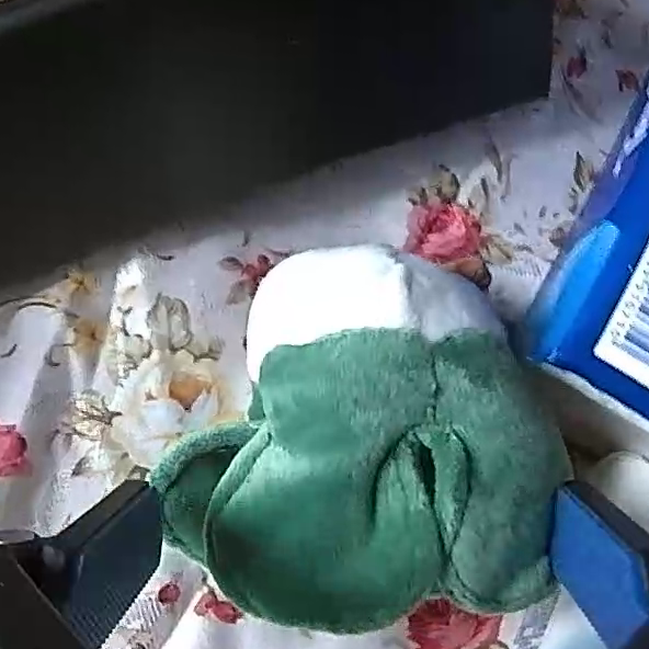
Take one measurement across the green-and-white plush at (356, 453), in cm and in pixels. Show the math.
Physical size ~ 7.4 cm
Opposite edges: (328, 247), (381, 631)
Apparent size = sqrt((381 - 328)**2 + (631 - 247)**2) = 388 px
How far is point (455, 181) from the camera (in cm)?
22.5
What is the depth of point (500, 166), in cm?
22.8
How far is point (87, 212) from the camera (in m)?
0.184
